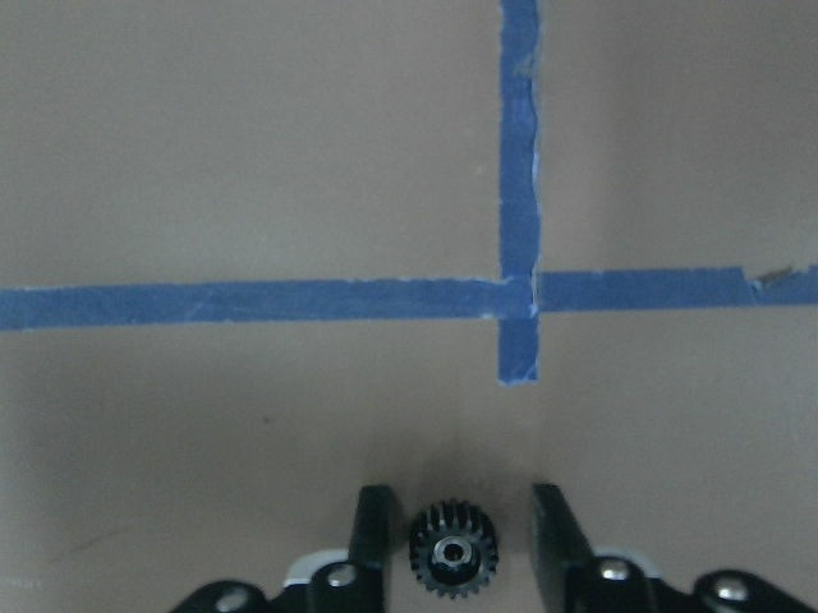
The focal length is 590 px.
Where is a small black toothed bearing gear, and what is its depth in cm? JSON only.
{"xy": [453, 539], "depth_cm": 14.8}
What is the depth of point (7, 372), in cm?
14.5
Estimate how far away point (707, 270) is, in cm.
14.3
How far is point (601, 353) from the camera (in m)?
0.146
